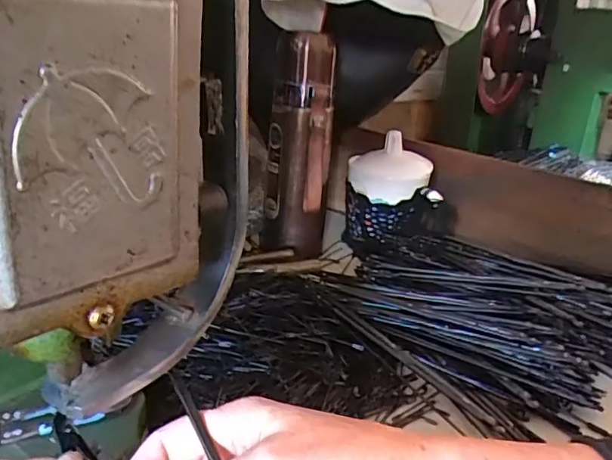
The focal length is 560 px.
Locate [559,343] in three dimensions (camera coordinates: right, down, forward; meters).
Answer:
(0.190, 0.085, 0.422)

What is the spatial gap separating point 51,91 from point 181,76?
0.165ft

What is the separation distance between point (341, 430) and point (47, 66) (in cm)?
17.7

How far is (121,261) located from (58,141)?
0.161 ft

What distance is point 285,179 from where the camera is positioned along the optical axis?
1.900 ft

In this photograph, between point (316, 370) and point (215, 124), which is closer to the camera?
point (215, 124)

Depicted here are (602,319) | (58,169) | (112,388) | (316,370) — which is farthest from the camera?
(602,319)

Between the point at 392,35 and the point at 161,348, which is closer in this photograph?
the point at 161,348

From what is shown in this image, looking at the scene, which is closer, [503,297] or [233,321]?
[233,321]

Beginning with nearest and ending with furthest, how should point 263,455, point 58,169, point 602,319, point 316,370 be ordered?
1. point 58,169
2. point 263,455
3. point 316,370
4. point 602,319

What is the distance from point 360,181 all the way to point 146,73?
449 millimetres

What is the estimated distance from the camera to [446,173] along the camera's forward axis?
63.6 cm

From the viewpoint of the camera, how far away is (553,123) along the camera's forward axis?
3.407 feet

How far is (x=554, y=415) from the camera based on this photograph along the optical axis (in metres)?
0.389

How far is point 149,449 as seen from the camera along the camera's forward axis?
0.251 meters

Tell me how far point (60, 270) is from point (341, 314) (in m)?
0.296

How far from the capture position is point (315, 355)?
413 millimetres

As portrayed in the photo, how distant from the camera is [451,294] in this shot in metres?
0.480

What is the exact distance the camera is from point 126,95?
18.0 centimetres

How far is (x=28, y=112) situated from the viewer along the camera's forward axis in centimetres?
15.8

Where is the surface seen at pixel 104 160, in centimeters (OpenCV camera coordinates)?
(-6.5, -2.2, 18.1)

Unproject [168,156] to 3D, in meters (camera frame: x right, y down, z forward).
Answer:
(-0.049, -0.026, 0.199)

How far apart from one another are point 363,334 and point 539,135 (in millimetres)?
776
